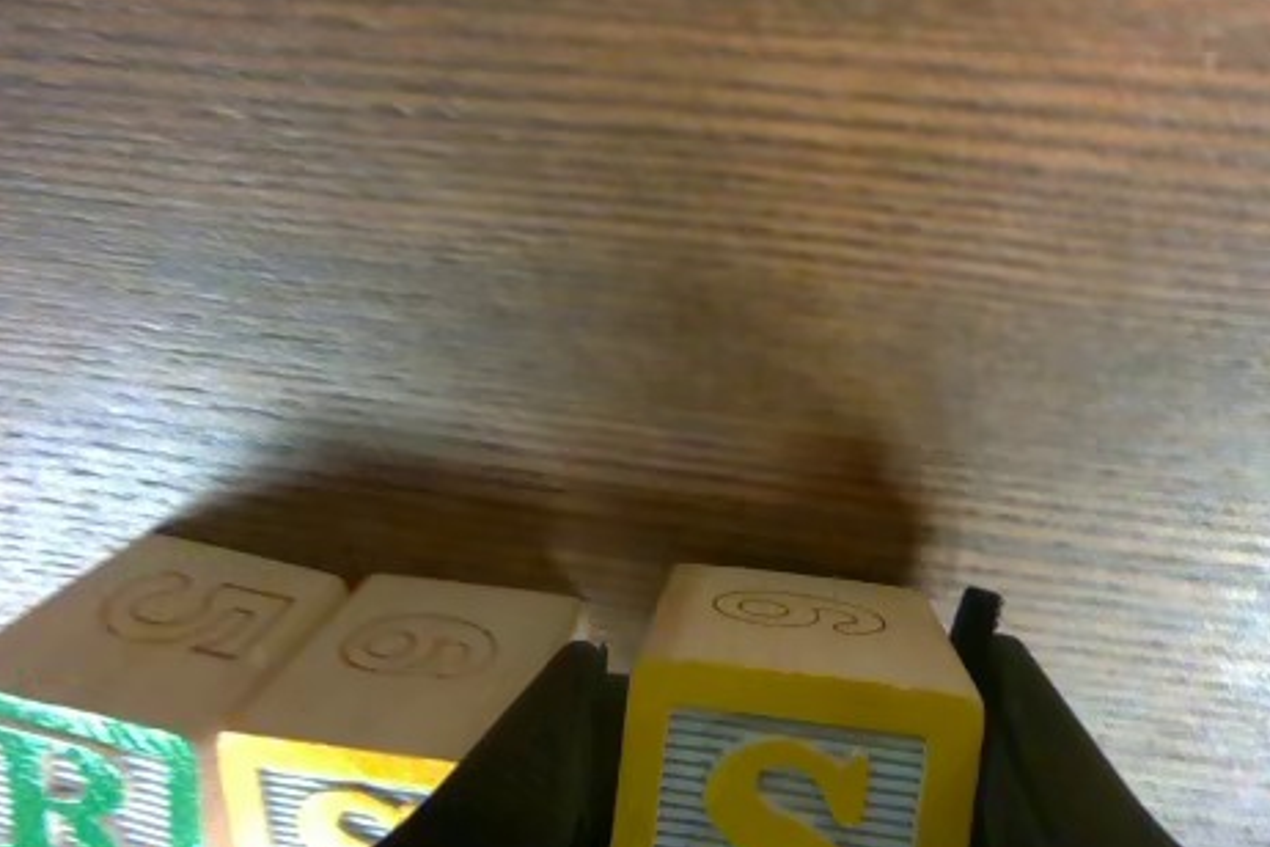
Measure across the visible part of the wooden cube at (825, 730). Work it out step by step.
Actual span ≈ 2.8 cm
Endpoints: (628, 712), (978, 744)
Span in the image = √((978 - 628)² + (744 - 712)²) = 351 px
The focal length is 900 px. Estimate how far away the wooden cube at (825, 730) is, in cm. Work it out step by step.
Distance = focal length × actual span / span in the image = 900 × 2.8 / 351 = 7.2 cm
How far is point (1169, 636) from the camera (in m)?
0.111
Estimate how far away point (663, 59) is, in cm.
9.7
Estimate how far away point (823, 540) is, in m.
0.112
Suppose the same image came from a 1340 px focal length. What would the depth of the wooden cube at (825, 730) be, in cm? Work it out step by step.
Distance = focal length × actual span / span in the image = 1340 × 2.8 / 351 = 10.7 cm
